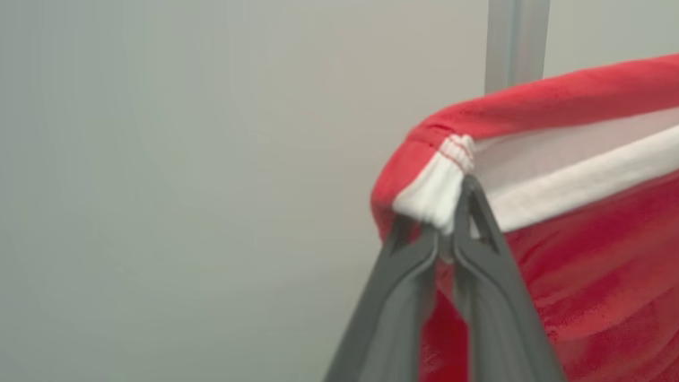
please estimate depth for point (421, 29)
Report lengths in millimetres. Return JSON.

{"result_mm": 341}

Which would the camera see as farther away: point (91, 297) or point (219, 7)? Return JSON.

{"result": "point (91, 297)"}

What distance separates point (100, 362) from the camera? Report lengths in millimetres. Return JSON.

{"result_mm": 409}

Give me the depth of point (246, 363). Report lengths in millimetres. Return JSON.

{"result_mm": 440}

